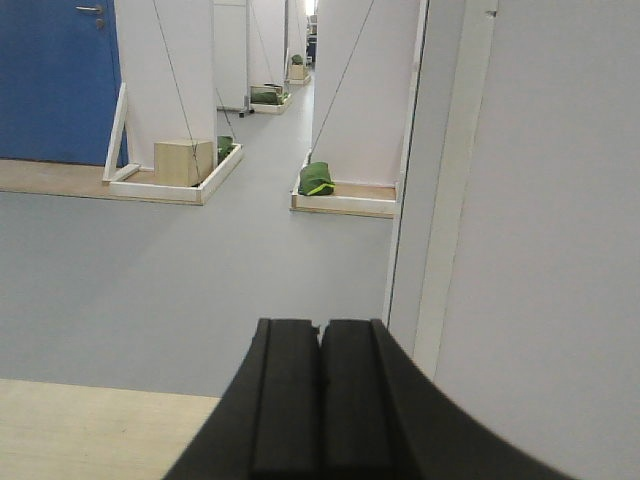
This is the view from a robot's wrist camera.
How much is the distance from the point at (371, 348) to the point at (538, 139) (cm)? Reply in plain English. The distance separating the point at (371, 348) and the point at (538, 139) is roughly 43.6 cm.
camera to the point at (11, 224) distance pls
(in cm) Reply in plain English. The depth of the point at (11, 224) is 247.3 cm.
depth from camera for the point at (56, 218)
(in cm) Reply in plain English. The range from the camera to the point at (56, 218) is 255.0 cm.
Where along the depth axis is the point at (35, 375), counting from the camera (cm)? Reply in plain English. The point at (35, 375) appears at a camera distance of 144.0 cm.
Which is nearer to us in this shot, the point at (371, 348) or the point at (434, 215)? Reply in plain English. Of the point at (371, 348) and the point at (434, 215), the shallower in depth is the point at (371, 348).
How far is the point at (538, 139) from where the picture was taken (cm)? Reply in plain English. From the viewpoint of this photo, the point at (538, 139) is 47.3 cm away.
Can you estimate how far the point at (11, 224) is from the point at (56, 218) (cm)? Reply in plain English. The real-world distance between the point at (56, 218) and the point at (11, 224) is approximately 20.0 cm.
Tell me how far into the scene the point at (475, 147) sits, measured from the camera. (in cm) Reply in plain English. From where the picture was taken, the point at (475, 147) is about 48.3 cm away.
